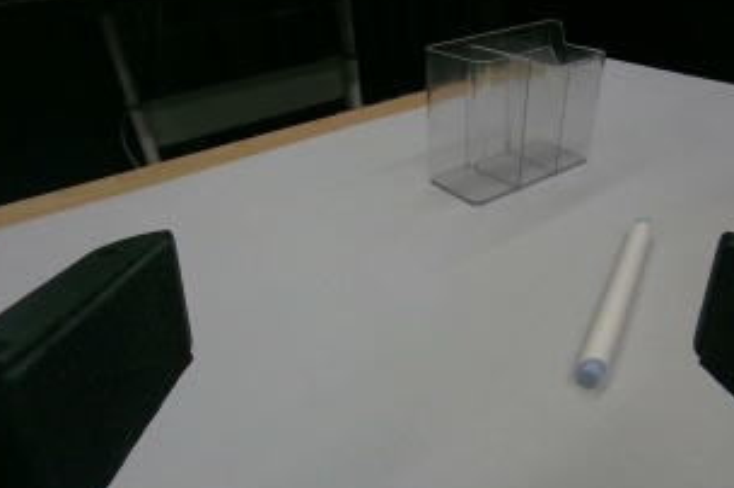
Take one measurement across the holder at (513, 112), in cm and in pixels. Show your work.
Actual span ≈ 12.8 cm
Opposite edges: (513, 28), (517, 190)
Span in the image = √((517 - 513)² + (190 - 28)²) = 162 px
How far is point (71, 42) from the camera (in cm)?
152.6
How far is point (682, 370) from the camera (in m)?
0.245
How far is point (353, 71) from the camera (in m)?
1.889
